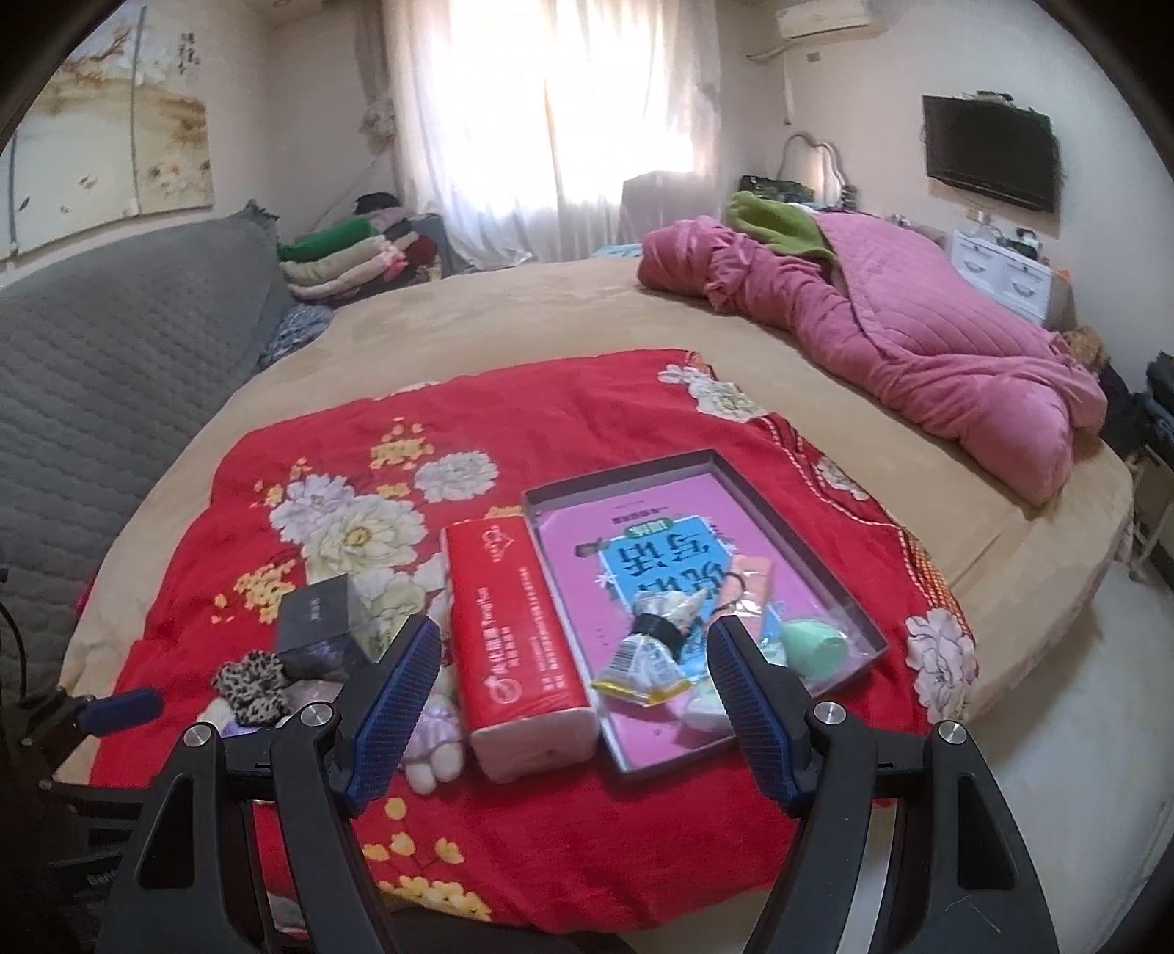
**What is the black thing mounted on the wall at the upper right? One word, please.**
Television

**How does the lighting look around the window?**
Very bright and overexposed

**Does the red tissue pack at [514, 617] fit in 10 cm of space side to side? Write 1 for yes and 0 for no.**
1

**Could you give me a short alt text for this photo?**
A robot gripper reaches over small household items on a red floral cloth spread across a bed.

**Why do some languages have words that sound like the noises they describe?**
Such words, called onomatopoeia, imitate real sounds, which makes them vivid and easy to remember.

